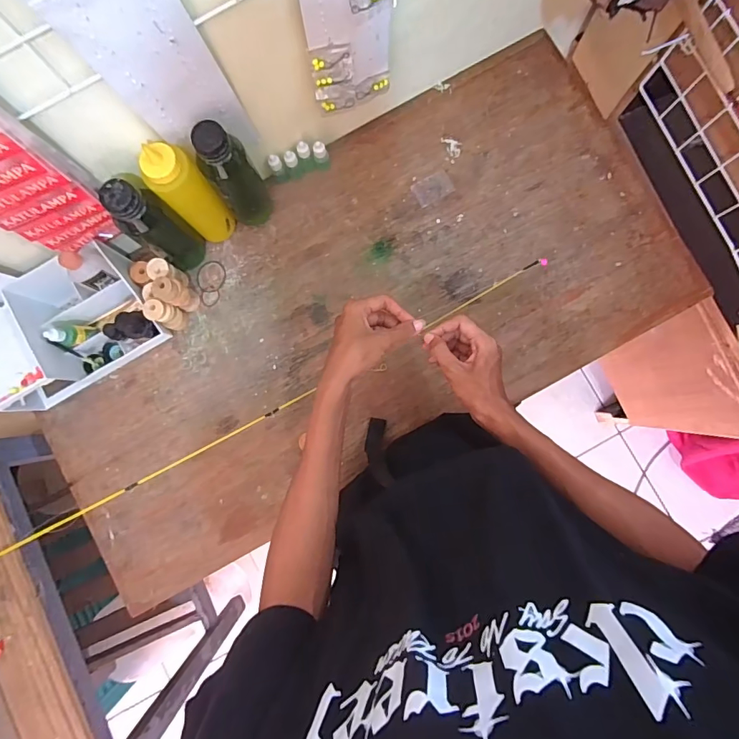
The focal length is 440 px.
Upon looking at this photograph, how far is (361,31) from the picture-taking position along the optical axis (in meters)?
0.492

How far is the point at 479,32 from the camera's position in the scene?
0.642 meters

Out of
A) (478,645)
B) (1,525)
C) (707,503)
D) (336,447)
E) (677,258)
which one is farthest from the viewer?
(707,503)

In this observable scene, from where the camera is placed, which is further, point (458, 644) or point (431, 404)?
point (431, 404)

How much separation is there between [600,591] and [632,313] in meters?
0.522

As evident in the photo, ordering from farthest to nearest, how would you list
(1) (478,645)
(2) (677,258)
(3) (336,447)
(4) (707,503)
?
(4) (707,503) > (2) (677,258) > (3) (336,447) > (1) (478,645)

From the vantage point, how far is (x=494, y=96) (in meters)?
0.693

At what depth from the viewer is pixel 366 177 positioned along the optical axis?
2.271 feet

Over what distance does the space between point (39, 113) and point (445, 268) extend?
0.510 m

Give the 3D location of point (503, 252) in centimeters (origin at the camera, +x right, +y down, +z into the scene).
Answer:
(20.4, -17.9, 67.3)

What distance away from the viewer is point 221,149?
1.690 ft

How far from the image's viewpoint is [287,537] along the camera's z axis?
421 mm

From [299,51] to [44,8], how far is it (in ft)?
0.849

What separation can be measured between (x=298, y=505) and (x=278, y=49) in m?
0.501

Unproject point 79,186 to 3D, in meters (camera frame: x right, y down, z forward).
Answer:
(-0.321, -0.203, 0.489)

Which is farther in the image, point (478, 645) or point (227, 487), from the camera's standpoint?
point (227, 487)

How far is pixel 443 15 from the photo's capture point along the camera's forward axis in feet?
1.849

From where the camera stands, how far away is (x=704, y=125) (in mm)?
612

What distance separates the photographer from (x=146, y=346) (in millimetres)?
678

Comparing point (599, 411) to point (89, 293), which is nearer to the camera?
point (89, 293)

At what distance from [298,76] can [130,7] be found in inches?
8.63

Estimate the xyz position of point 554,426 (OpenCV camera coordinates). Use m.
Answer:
(0.587, 0.181, 1.399)

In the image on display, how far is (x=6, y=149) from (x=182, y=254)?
24.3 cm
